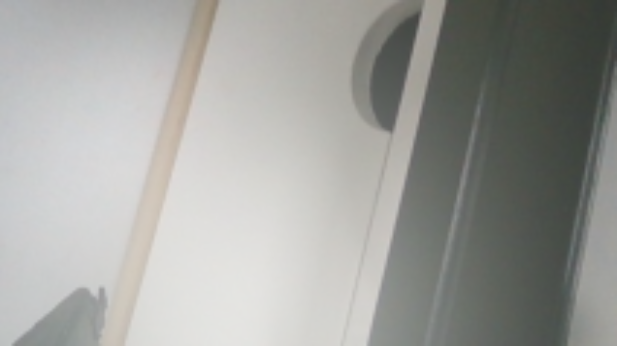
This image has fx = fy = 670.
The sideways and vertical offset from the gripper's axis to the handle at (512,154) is 3.2 cm right and 0.6 cm up.
